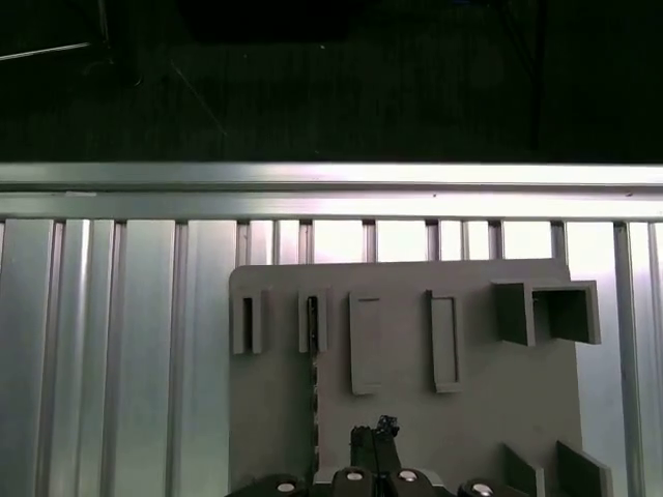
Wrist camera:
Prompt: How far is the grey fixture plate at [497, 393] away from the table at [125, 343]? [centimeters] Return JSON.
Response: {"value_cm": 22.7}

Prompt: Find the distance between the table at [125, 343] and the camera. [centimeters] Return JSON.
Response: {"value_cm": 24.9}

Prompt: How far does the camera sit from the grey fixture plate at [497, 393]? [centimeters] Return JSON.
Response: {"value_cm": 24.2}

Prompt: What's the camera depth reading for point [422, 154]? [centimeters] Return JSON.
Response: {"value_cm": 106.9}

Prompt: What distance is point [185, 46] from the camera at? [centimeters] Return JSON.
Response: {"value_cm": 110.4}

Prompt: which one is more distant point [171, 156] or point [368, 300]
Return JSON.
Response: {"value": "point [171, 156]"}

